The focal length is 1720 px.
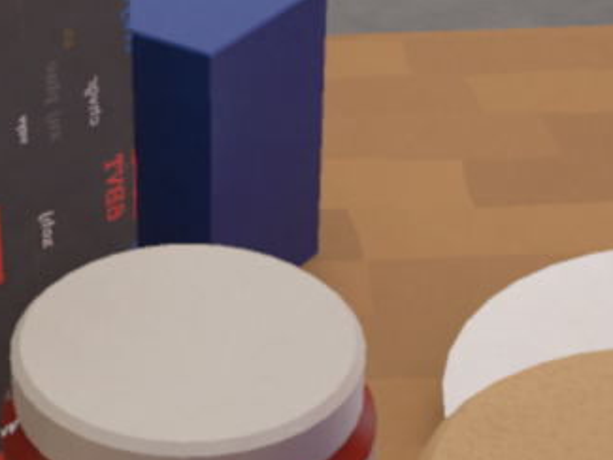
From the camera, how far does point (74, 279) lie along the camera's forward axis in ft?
1.221

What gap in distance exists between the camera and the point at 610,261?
0.548m

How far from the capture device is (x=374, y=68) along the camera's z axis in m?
0.695

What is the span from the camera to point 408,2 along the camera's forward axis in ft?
7.377

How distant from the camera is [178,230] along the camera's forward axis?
1.703 ft

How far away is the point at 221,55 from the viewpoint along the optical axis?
0.485 m

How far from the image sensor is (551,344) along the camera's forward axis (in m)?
0.519

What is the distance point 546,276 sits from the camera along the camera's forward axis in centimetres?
53.8
